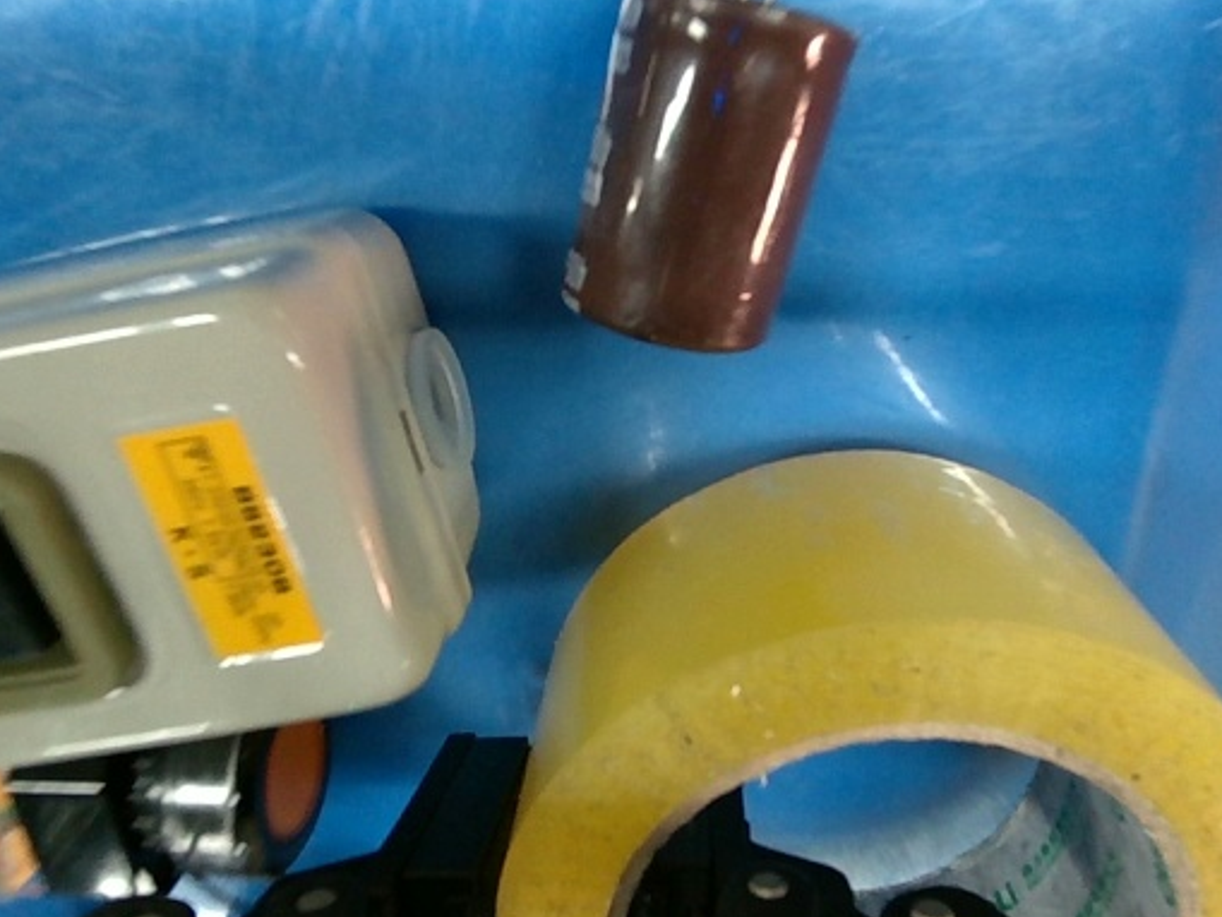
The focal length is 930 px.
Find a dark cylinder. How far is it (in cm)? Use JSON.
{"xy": [723, 82], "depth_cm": 11.1}
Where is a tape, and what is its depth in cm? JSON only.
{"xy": [836, 598], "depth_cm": 11.5}
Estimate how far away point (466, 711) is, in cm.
18.7
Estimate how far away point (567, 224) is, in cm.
14.5
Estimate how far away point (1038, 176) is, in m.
0.141
